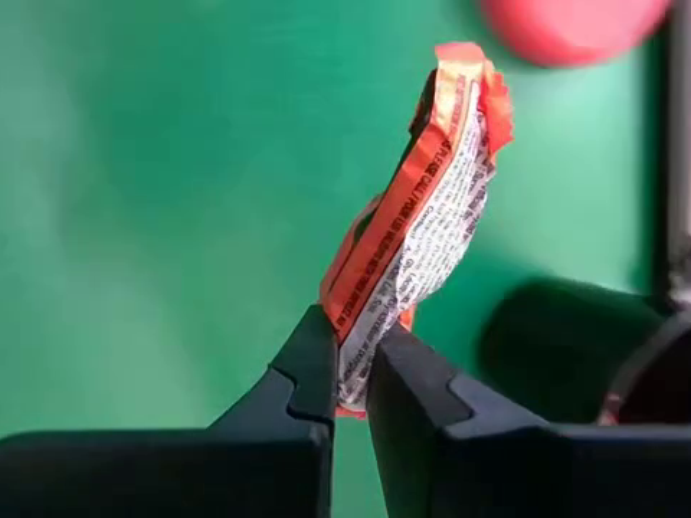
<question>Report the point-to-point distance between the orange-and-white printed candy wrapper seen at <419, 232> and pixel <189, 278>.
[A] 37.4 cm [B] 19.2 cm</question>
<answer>B</answer>
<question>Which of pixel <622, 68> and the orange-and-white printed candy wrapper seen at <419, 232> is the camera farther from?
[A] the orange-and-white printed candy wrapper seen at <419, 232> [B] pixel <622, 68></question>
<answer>B</answer>
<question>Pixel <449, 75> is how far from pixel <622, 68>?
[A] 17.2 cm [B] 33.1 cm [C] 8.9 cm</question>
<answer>B</answer>
